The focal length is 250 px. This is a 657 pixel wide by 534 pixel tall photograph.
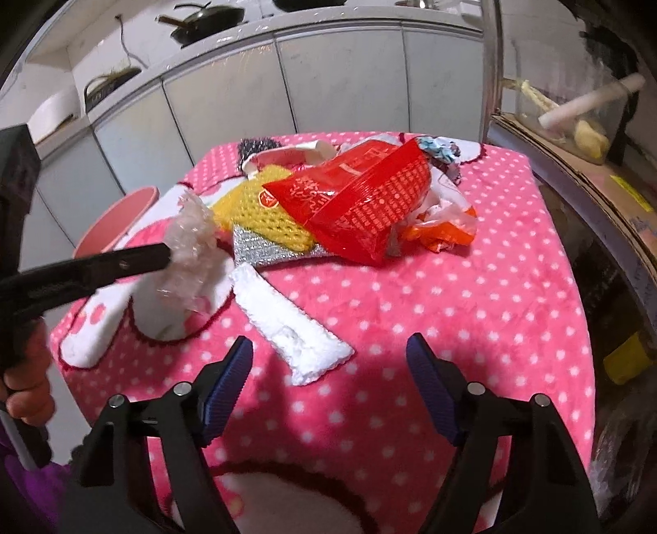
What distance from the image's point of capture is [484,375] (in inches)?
4.41

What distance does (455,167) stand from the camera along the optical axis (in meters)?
0.204

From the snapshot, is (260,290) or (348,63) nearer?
(260,290)

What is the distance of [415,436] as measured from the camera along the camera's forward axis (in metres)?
0.099

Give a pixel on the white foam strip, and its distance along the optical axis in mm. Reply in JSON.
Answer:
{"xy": [287, 324], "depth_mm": 140}

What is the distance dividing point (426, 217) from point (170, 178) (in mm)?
981

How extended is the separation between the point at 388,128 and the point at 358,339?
0.842m

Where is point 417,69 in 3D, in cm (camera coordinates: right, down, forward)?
(28.7, -66.0, 59.3)

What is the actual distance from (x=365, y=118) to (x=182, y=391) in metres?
0.880

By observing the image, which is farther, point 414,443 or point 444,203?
point 444,203

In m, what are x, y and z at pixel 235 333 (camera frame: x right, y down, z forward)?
(-0.063, 0.042, 0.157)

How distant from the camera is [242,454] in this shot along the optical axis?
10.3cm

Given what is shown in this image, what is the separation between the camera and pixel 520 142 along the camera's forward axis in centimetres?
26.5

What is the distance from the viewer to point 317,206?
14.0 centimetres

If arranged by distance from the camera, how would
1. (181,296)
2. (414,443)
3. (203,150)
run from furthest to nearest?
1. (203,150)
2. (181,296)
3. (414,443)

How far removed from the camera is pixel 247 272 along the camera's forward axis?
0.551 feet

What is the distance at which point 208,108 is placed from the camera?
0.631 meters

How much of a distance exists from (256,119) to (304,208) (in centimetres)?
74.7
